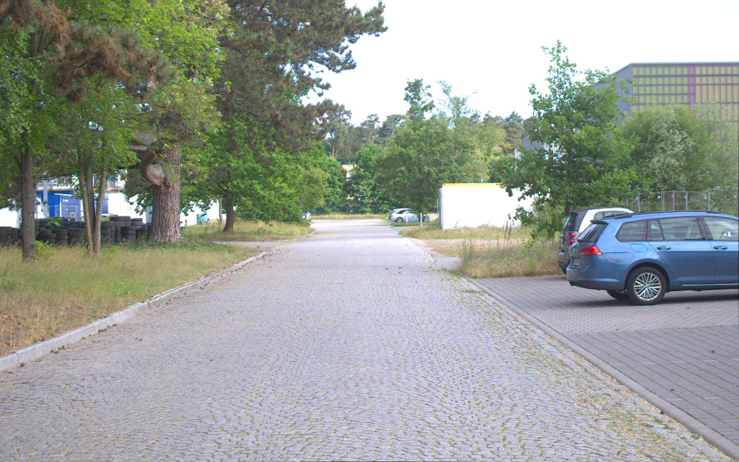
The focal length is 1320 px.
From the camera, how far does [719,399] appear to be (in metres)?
11.3

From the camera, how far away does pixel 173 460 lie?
27.1 feet

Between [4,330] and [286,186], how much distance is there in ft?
190

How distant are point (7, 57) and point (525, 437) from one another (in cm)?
1785

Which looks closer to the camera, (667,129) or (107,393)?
(107,393)

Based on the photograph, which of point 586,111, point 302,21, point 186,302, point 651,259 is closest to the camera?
point 651,259

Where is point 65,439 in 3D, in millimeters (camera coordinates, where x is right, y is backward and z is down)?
(-2086, -9112, 1464)

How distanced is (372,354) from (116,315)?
607cm

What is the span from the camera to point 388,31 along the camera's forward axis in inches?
1765

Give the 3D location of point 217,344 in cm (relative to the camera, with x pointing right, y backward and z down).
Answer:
(-178, -1573, 140)

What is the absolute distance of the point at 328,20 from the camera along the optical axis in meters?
37.4

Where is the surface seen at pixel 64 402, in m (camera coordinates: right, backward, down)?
(-2.51, -10.94, 1.45)

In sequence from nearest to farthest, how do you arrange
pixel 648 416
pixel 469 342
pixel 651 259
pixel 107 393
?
1. pixel 648 416
2. pixel 107 393
3. pixel 469 342
4. pixel 651 259

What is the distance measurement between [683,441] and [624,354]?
5581mm

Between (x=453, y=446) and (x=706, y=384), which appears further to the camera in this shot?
(x=706, y=384)

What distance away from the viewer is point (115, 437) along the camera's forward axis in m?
9.19

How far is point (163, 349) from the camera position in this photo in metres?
15.4

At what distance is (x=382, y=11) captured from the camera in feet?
151

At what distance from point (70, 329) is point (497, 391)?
23.0 ft

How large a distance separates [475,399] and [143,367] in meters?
4.13

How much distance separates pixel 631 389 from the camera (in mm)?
12379

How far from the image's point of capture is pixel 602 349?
615 inches
